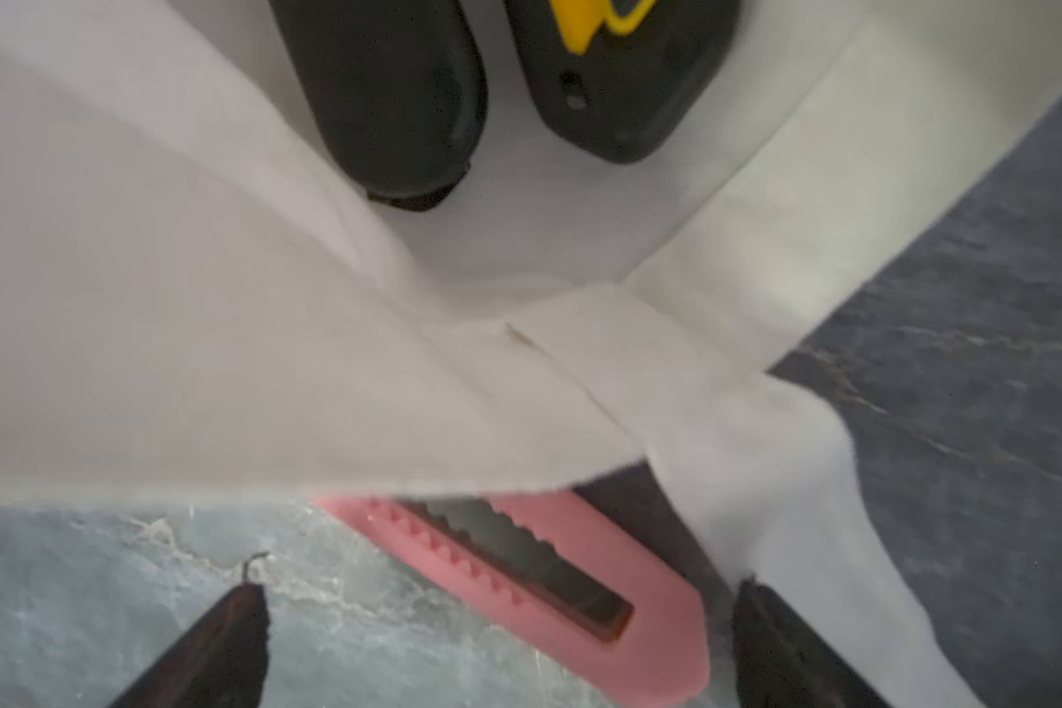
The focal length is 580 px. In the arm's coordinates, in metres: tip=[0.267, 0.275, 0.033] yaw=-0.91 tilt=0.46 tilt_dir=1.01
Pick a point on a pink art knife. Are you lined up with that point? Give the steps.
Pink art knife: pixel (567, 608)
Going straight down, the gripper lands at: (506, 586)
Gap right in the image ≈ 0.011 m
Gap up in the image ≈ -0.004 m
Image right, in the arm's axes = (cos(yaw), sin(yaw)) = (cos(-0.91), sin(-0.91)) = (0.614, -0.790)
Image up, in the arm's axes = (-sin(yaw), cos(yaw)) = (0.790, 0.614)
Move = gap right × image right + gap up × image up = 0.011 × (0.614, -0.790) + (-0.004) × (0.790, 0.614) = (0.004, -0.011) m
New position = tip + move = (0.267, 0.275) + (0.004, -0.011) = (0.271, 0.264) m
Length of the move = √(0.004² + (-0.011)²) = 0.012 m
Lined up (within 0.02 m)? 0.012 < 0.02, so yes
